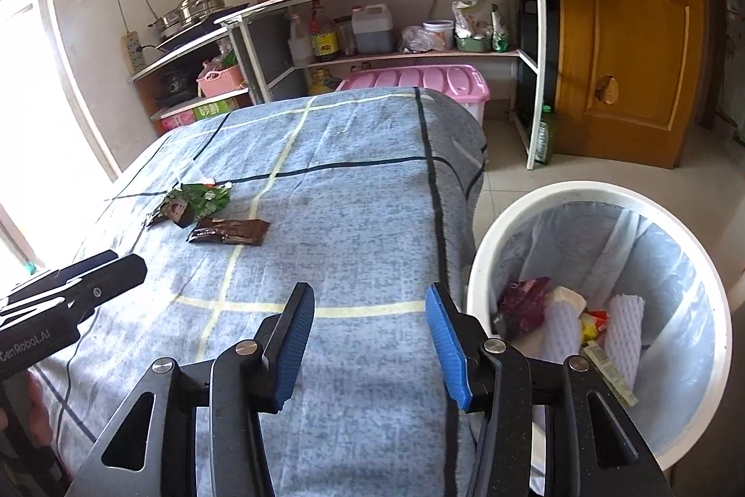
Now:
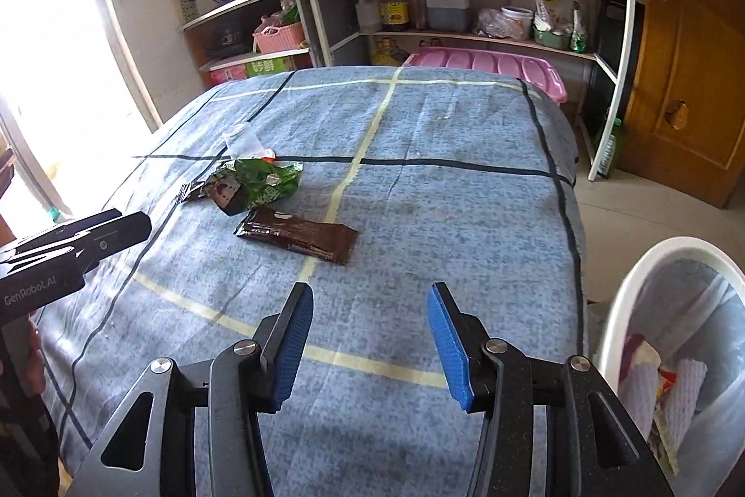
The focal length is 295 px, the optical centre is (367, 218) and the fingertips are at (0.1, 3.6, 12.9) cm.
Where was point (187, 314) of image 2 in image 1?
[155, 302]
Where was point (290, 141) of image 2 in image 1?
[225, 170]
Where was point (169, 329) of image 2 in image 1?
[142, 316]
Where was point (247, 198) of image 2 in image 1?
[193, 213]
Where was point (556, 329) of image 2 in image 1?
[415, 264]
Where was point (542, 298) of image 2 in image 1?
[404, 244]
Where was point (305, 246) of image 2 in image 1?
[233, 237]
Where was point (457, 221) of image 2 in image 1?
[340, 203]
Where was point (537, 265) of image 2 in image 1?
[400, 222]
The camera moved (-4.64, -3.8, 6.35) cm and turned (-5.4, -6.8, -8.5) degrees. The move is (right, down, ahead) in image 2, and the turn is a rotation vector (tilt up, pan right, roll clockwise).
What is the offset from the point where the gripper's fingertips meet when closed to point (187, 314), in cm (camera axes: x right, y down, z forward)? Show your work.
Match in image 1: (155, 302)
Lens distortion: significant, but it mostly cancels in the depth
With the camera's turn undone = (155, 302) rotated by (5.4, 6.8, 8.5) degrees = (200, 241)
Disparity in y = 241 - 314 = -73 px
Pixels from centre = 241 - 218 = 23 px
Depth = (focal length * move down - pixels from centre * move ahead) / disparity = (295 * (-3.8) - 23 * 6.35) / (-73) = (-1121 - 146.05) / (-73) = -1267.05 / (-73) = 17.4 cm
Right of the camera ~ -12.8 cm
Down from the camera ~ 6.9 cm
From the fingertips = (right, down, depth) - fingertips = (-12.8, 6.9, 17.4) - (0.1, 3.6, 12.9) = (-12.9, 3.3, 4.5) cm
Between the fingers? no
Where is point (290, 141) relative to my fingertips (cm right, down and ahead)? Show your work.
Match in image 1: (225, 170)
Lens distortion: too large to triangulate
Estimated depth ~ 28.2 cm
Right of the camera ~ -7.7 cm
Down from the camera ~ -7.7 cm
From the fingertips = (right, down, depth) - fingertips = (-7.7, -7.7, 28.2) - (0.1, 3.6, 12.9) = (-7.8, -11.3, 15.3) cm
Between the fingers? no
